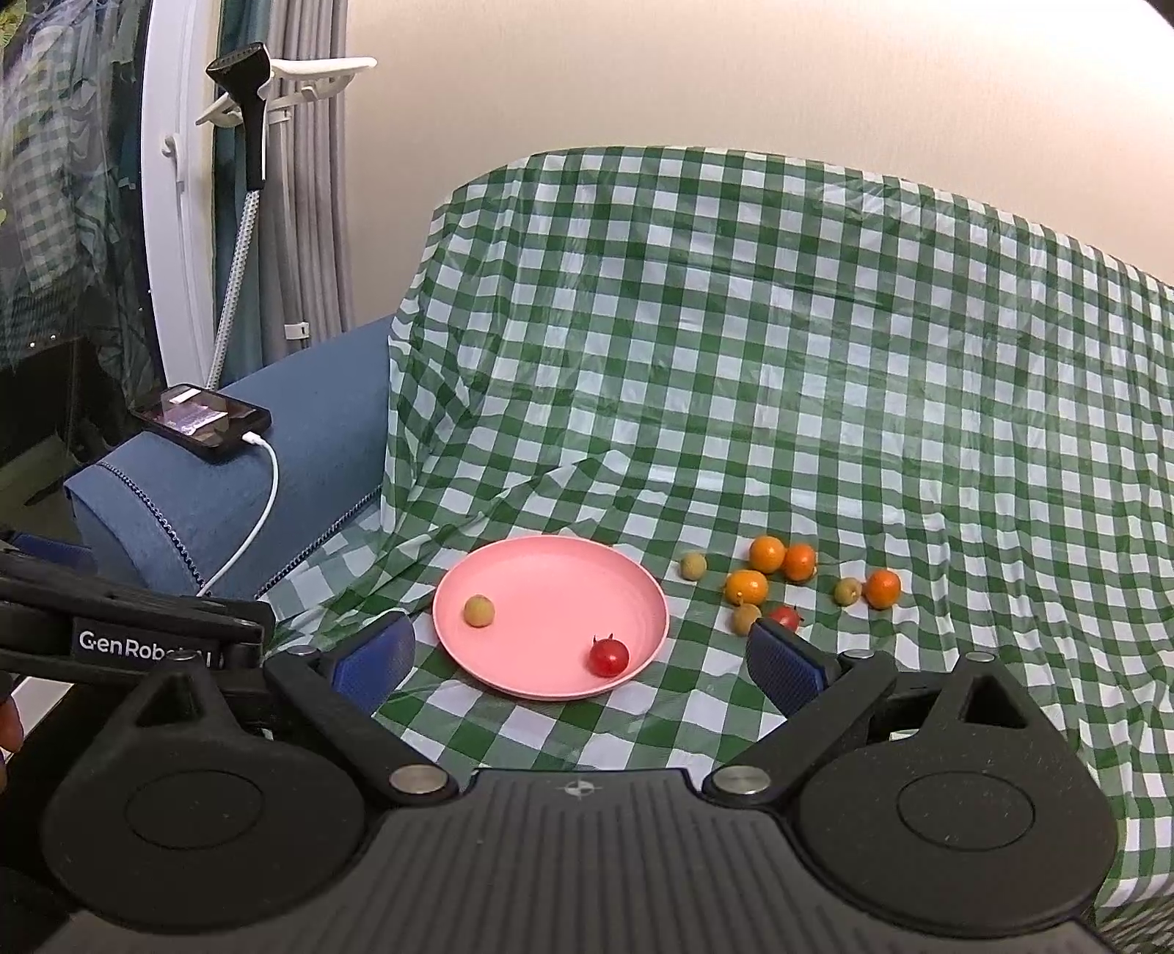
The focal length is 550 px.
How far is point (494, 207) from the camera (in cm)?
74.4
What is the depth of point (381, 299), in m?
1.105
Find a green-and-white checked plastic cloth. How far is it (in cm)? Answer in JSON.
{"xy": [658, 356], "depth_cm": 73.2}
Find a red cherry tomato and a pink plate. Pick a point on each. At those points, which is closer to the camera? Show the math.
Red cherry tomato: at (609, 654), depth ≈ 40.6 cm
Pink plate: at (556, 591), depth ≈ 49.4 cm
Compare the depths: 40.6 < 49.4
Closer to the camera: red cherry tomato
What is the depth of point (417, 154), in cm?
91.9
